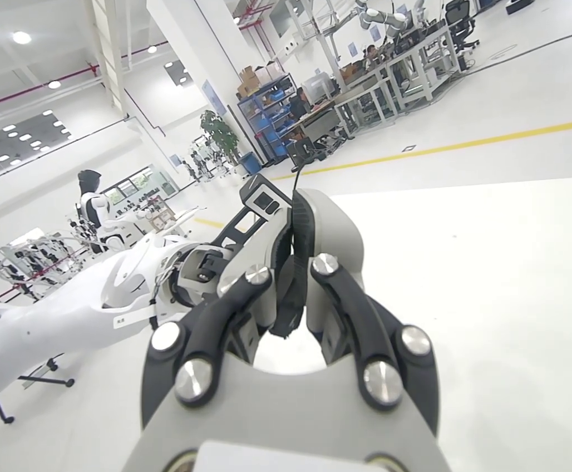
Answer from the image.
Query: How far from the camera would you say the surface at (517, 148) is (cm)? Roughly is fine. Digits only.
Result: 165
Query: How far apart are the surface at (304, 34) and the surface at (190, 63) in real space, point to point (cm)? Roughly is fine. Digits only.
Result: 215
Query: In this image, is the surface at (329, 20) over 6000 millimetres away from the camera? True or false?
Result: false
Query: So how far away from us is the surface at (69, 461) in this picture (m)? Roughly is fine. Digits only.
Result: 1.58
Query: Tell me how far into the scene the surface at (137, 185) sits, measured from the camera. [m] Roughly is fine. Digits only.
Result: 6.54
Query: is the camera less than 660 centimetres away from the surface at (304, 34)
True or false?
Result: true
